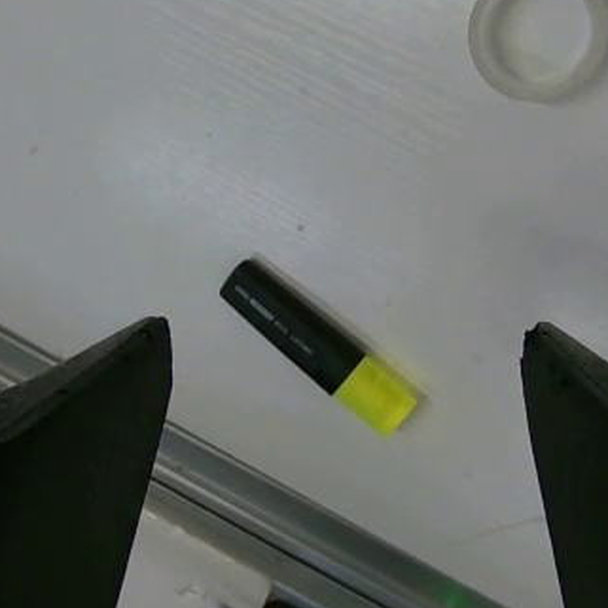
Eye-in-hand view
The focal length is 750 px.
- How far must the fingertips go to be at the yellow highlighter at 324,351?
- The fingertips are 196 millimetres from the yellow highlighter at 324,351.
